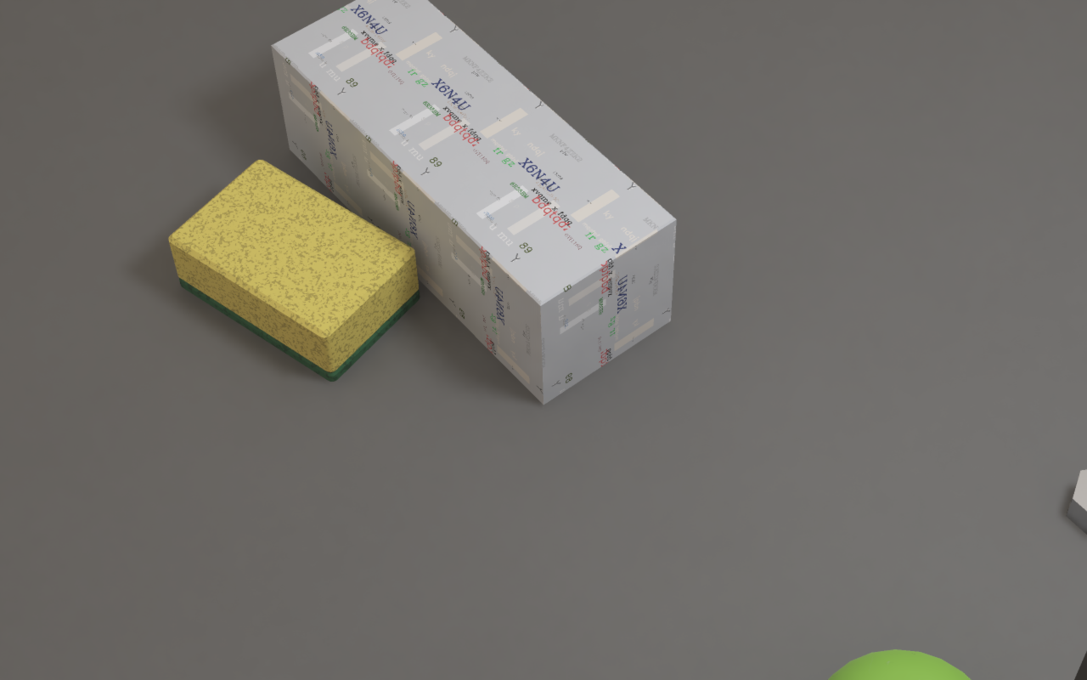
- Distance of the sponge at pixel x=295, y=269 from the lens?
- 82.6 centimeters
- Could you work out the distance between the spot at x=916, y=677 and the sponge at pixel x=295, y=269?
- 32.4 centimeters
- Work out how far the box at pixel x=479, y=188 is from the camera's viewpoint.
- 80.4 centimeters
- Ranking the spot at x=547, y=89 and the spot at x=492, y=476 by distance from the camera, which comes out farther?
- the spot at x=547, y=89
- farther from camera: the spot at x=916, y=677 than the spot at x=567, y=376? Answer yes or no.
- no
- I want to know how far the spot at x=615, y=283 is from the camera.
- 79.3 centimeters
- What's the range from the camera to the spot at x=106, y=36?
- 96.7 centimeters
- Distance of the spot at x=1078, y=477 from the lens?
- 77.7 centimeters
